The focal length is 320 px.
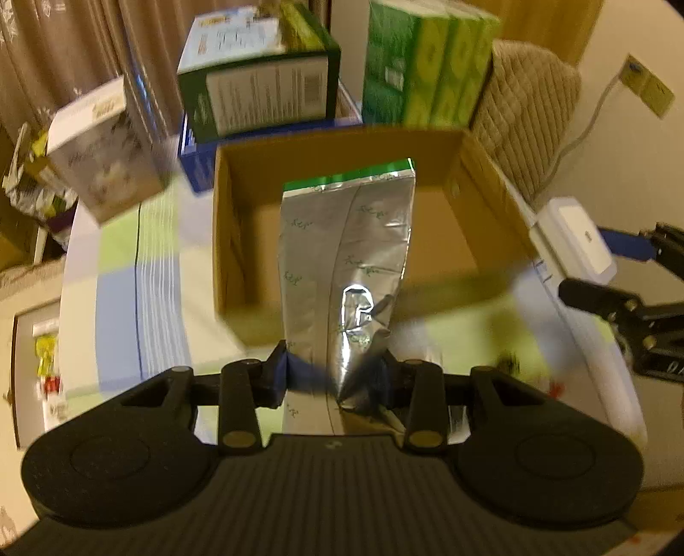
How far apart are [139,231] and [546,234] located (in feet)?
1.67

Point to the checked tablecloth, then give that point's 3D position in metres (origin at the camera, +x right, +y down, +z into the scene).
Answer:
(141,273), at (-0.273, 0.005, 0.397)

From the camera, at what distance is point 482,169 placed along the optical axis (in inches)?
14.54

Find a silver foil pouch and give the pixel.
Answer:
[346, 256]

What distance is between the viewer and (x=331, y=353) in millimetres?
123

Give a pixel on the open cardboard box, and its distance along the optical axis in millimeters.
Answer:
(240, 170), 375 millimeters

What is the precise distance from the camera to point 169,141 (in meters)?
0.53

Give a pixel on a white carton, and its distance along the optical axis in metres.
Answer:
[102, 149], 0.332 metres

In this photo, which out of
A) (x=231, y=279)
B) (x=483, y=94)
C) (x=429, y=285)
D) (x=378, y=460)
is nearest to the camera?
(x=378, y=460)

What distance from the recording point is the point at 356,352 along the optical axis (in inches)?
4.71

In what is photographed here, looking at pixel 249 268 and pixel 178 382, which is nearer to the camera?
pixel 178 382

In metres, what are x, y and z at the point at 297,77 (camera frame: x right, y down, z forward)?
(-0.045, -0.240, 0.342)

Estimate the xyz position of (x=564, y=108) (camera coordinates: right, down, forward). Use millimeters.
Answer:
(658, -460, 640)

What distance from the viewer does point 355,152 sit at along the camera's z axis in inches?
15.44

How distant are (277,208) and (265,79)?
187 millimetres

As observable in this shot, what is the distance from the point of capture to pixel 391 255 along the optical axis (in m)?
0.11

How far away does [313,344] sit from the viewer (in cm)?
12.5

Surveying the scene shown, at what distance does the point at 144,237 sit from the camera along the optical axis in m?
0.43

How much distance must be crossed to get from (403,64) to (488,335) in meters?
0.39

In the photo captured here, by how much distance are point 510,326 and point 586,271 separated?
0.922 feet

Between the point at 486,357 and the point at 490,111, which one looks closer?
the point at 486,357
